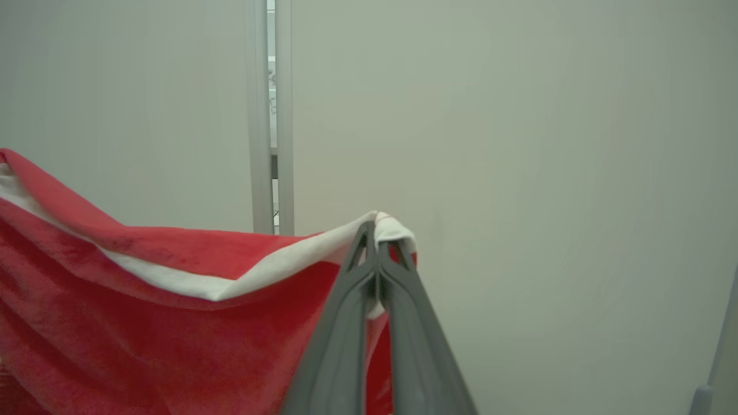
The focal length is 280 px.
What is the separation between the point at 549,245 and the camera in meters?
0.586

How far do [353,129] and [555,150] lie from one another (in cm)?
40.5

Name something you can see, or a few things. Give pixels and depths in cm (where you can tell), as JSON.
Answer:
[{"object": "white band", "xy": [191, 283]}, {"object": "pale wall", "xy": [518, 144], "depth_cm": 56.1}]

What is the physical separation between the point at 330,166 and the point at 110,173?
1.483 feet

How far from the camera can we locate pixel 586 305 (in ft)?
1.970

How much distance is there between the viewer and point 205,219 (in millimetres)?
576

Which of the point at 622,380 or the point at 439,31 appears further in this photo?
the point at 622,380

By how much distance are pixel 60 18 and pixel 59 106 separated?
17.6 cm

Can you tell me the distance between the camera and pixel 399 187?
0.572 m

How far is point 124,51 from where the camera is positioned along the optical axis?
0.535 metres

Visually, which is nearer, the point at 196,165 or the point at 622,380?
the point at 196,165

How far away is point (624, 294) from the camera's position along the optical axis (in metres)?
0.598

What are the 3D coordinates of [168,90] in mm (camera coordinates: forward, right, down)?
(547, -392, -227)

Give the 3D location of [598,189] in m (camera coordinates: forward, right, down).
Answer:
(0.571, 0.470, -0.033)

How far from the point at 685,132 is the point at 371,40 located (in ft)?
2.192

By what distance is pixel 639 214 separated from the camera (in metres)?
0.577

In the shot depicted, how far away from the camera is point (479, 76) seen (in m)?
0.546
